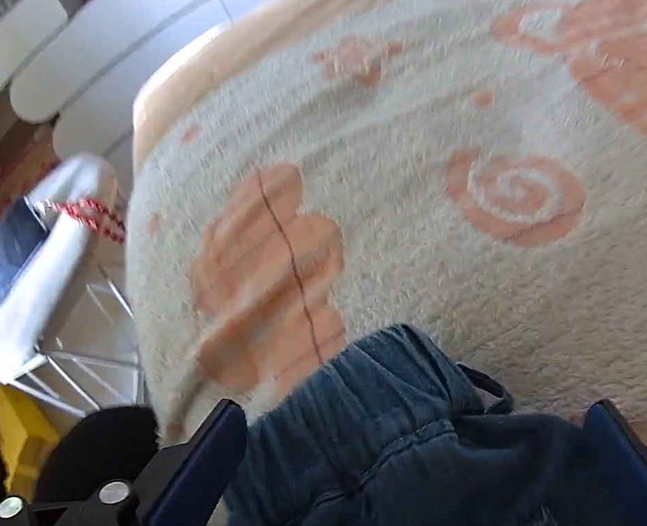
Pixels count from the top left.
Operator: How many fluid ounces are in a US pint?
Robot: There are 16 US fluid ounces in a US pint.
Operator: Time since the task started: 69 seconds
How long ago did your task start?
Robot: 69 seconds ago.
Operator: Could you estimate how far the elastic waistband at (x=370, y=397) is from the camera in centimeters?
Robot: 10.6
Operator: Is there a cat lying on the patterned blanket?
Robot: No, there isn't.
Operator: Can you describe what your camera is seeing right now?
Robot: A piece of blue denim clothing lies on a fuzzy, cream-coloured surface with peach-orange shapes, with parts of a gripper at the lower edge. To the left there's a white seat with thin metal legs, holding a red and white beaded or braided item and something blue. Part of a yellow object shows in the lower left corner.
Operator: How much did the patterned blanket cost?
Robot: I can't tell its price from a photo.
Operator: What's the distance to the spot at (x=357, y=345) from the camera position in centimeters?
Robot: 12.0
